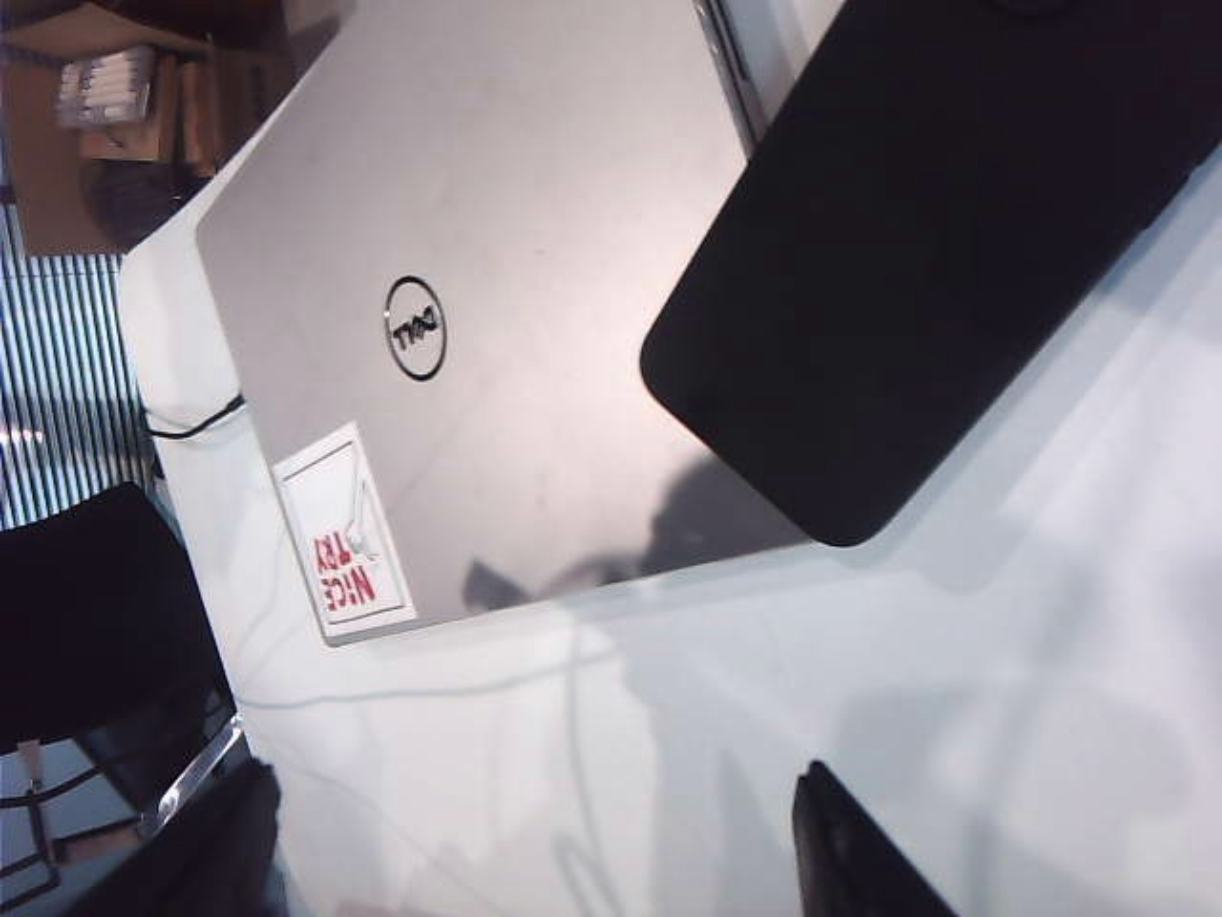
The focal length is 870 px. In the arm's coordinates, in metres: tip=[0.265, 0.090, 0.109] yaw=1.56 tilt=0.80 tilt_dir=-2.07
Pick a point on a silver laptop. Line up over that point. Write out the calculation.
Silver laptop: pixel (447, 249)
Going straight down, the gripper lands at: (1040, 519)
Offset right in the picture: about -0.202 m
Offset up in the picture: about 0.064 m
Picture right, in the arm's axes = (cos(yaw), sin(yaw)) = (cos(1.56), sin(1.56)) = (0.011, 1.000)
Picture up, in the arm's axes = (-sin(yaw), cos(yaw)) = (-1.000, 0.011)
Move = offset right * picture right + offset up * picture up = -0.202 * (0.011, 1.000) + 0.064 * (-1.000, 0.011) = (-0.066, -0.201) m
New position = tip + move = (0.265, 0.090) + (-0.066, -0.201) = (0.199, -0.111) m
Length of the move = sqrt((-0.066)^2 + (-0.201)^2) = 0.212 m
Already lined up (within 0.02 m)? 0.212 >= 0.02, so no
